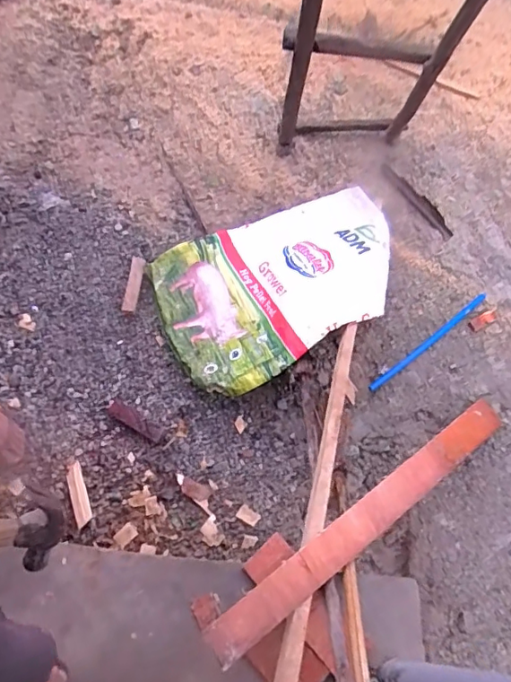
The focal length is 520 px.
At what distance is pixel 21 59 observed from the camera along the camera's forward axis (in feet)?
7.422

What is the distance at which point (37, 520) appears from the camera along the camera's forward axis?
54.8 cm

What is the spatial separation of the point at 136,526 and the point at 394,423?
88.0cm

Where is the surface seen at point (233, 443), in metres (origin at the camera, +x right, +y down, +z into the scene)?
(-0.071, 0.332, 1.671)

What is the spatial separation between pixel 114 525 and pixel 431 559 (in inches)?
37.76

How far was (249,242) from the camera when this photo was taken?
1936 millimetres

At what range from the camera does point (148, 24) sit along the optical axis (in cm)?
232.8

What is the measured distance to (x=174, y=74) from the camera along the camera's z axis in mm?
2195

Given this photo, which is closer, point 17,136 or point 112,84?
point 17,136

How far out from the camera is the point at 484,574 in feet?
5.020

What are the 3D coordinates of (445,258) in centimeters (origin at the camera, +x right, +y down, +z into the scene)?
(70.7, -30.6, 192.9)

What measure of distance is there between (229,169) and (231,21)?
0.721 metres

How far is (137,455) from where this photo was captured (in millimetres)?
1616

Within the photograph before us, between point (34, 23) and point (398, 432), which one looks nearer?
point (398, 432)

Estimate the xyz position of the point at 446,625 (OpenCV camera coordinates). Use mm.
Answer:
(546, 816, 1483)

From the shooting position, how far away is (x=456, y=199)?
2.041 metres

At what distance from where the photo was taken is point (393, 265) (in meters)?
1.942

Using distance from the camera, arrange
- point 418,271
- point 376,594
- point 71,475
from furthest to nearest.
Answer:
point 418,271 > point 71,475 > point 376,594

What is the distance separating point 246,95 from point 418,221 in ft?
3.002

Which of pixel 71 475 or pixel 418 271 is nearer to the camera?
pixel 71 475

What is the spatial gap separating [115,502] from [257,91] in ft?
5.692

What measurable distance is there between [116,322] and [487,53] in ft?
6.778

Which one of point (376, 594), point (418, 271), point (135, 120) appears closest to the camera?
point (376, 594)
